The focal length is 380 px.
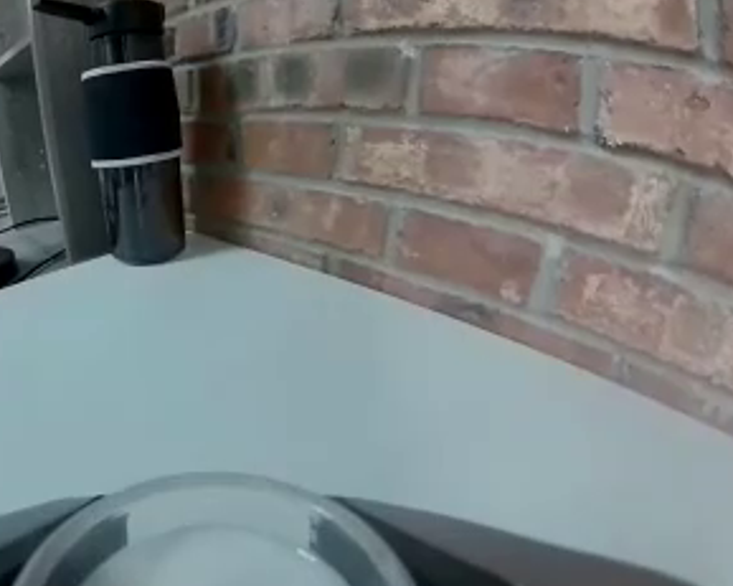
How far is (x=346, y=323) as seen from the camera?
0.948 ft

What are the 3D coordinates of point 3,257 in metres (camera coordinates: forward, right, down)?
(0.309, -0.408, -0.050)

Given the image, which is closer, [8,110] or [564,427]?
[564,427]

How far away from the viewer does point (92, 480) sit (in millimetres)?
127

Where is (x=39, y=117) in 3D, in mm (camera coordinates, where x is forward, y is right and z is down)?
(452, -512, -315)

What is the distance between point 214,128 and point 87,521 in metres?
0.40

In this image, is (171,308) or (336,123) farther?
(336,123)

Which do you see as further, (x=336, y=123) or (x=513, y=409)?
(x=336, y=123)

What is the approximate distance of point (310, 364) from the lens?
0.781ft

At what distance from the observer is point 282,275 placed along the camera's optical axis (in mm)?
354

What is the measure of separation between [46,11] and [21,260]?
31.8 cm

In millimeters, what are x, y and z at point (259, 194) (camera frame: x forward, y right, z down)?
(377, -103, -102)

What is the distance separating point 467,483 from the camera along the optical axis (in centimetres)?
17.7

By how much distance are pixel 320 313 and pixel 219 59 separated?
0.915 feet

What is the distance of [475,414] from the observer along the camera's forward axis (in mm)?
222

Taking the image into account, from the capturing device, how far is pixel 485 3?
233 mm

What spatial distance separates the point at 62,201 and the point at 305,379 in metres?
0.37

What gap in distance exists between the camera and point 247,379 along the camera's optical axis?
0.701ft

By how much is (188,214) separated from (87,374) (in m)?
0.30

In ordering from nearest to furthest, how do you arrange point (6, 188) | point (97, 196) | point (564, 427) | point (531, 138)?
point (564, 427), point (531, 138), point (97, 196), point (6, 188)

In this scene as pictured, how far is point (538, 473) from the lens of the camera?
190 mm

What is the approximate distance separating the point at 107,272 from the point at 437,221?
29.9cm

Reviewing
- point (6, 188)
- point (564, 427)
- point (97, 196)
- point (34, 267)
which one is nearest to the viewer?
point (564, 427)
